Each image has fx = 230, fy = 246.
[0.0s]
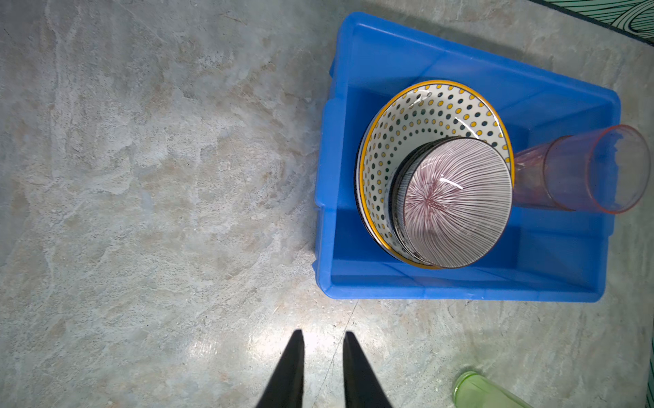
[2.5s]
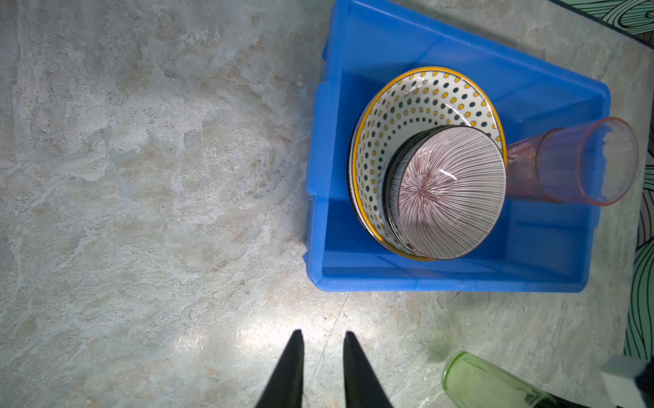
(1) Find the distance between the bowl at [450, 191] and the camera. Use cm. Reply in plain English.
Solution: It's about 24.7 cm away.
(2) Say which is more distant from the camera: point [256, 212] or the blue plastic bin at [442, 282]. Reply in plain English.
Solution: Farther: point [256, 212]
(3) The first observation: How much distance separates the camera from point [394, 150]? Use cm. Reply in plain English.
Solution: 28.2 cm or so.
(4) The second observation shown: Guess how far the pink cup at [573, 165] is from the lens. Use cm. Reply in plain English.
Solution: The depth is 23.2 cm.
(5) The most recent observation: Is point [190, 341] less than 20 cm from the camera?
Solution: no
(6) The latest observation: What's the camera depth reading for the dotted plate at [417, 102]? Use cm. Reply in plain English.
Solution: That's 27.7 cm.
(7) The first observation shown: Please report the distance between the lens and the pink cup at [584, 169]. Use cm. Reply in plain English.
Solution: About 23.1 cm.
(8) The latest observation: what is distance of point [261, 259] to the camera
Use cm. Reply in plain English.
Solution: 27.9 cm from the camera.
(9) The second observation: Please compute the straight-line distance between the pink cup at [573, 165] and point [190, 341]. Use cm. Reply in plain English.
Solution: ~44.5 cm
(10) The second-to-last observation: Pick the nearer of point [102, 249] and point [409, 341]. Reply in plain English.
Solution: Point [102, 249] is the nearer one.
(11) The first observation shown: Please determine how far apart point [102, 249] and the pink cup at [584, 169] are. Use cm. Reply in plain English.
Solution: Around 50.8 cm.
